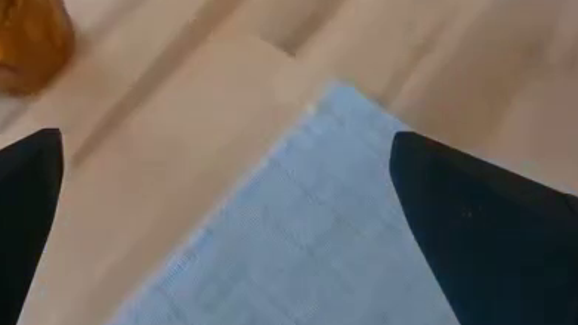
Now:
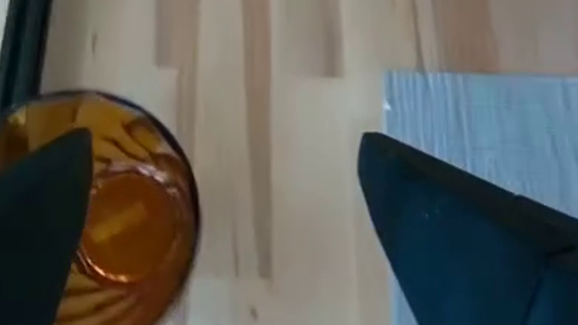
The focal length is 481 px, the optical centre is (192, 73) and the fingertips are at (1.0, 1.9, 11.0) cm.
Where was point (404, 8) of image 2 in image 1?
[417, 39]
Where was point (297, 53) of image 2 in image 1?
[270, 14]
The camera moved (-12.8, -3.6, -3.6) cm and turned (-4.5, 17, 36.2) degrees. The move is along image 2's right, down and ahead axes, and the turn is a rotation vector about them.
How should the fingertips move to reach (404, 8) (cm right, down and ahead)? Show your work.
In image 1: (417, 39)
Lens distortion: small
Without the rotation = (417, 39) rotated by (4.5, -17, -36.2) degrees = (202, -71)
Shift in x = 202 − 404 = -202 px
Pixels from centre = 202 − 192 = 10 px
Depth = (focal length × move right − pixels from centre × move ahead) ÷ shift = (481 × (-12.8) − 10 × (-3.6)) ÷ (-202) = (-6156.8 − (-36)) ÷ (-202) = -6120.8 ÷ (-202) = 30.3 cm
Right of the camera = (x − centre x) × depth ÷ focal length = (404 − 192) × 30.3 ÷ 481 = 13.4 cm
Down from the camera = (y − centre y) × depth ÷ focal length = (8 − 73) × 30.3 ÷ 481 = -4.1 cm
Offset = (right, down, depth) − fingertips = (13.4, -4.1, 30.3) − (1.0, 1.9, 11.0) = (12.4, -6.0, 19.3) cm
Would closing now pinch that exact spot? no
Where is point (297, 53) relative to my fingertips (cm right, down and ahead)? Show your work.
In image 1: (270, 14)
Lens distortion: small
Without the rotation = (270, 14) rotated by (4.5, -17, -36.2) degrees = (72, -14)
Shift in x = 72 − 297 = -225 px
Pixels from centre = 72 − 192 = -120 px
Depth = (focal length × move right − pixels from centre × move ahead) ÷ shift = (481 × (-12.8) − (-120) × (-3.6)) ÷ (-225) = (-6156.8 − 432) ÷ (-225) = -6588.8 ÷ (-225) = 29.3 cm
Right of the camera = (x − centre x) × depth ÷ focal length = (297 − 192) × 29.3 ÷ 481 = 6.4 cm
Down from the camera = (y − centre y) × depth ÷ focal length = (53 − 73) × 29.3 ÷ 481 = -1.2 cm
Offset = (right, down, depth) − fingertips = (6.4, -1.2, 29.3) − (1.0, 1.9, 11.0) = (5.4, -3.1, 18.3) cm
Would closing now pinch that exact spot? no
